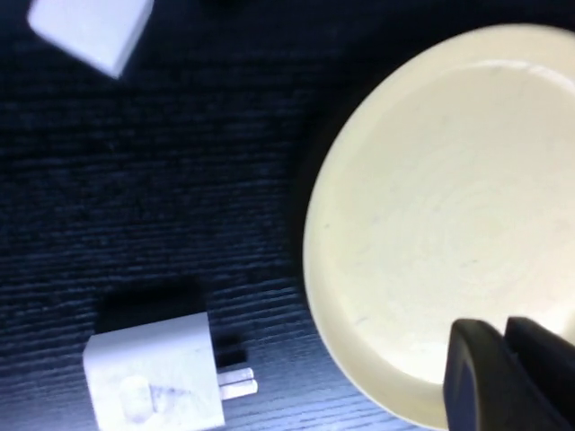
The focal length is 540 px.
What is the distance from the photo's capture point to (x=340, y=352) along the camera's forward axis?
26.7 cm

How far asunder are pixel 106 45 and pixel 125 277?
10.4 centimetres

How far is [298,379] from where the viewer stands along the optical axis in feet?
0.908

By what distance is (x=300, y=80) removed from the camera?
0.255 meters

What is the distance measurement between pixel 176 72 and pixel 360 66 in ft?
0.282

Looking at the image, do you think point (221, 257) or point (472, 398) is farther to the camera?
point (221, 257)

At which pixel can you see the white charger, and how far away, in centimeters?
[157, 378], 23.7 centimeters

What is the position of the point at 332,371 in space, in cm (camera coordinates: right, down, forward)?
(2.5, 7.6, 27.9)

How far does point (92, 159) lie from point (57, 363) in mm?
97

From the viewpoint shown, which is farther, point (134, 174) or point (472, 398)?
point (134, 174)

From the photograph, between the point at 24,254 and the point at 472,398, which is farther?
the point at 24,254

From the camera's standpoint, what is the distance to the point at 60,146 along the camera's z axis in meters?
0.243

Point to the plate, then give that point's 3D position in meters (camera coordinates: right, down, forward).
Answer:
(449, 225), at (0.085, 0.001, 0.280)

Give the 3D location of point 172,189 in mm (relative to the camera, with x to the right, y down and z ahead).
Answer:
(-52, -16, 254)

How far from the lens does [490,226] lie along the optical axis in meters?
0.284

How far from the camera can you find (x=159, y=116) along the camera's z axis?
248 mm

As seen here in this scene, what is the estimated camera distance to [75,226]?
0.820 feet

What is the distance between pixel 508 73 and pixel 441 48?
4.8 cm

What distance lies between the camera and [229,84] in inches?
9.88
